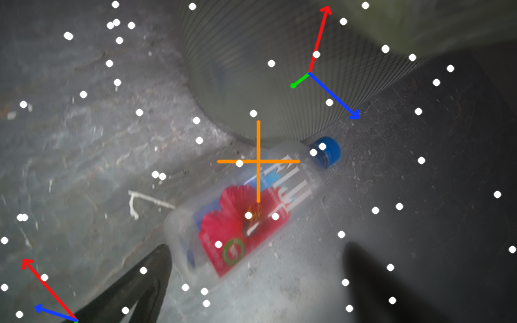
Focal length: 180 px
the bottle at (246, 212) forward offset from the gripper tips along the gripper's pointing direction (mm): 37
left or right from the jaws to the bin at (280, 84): right
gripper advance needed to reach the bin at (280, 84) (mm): 70
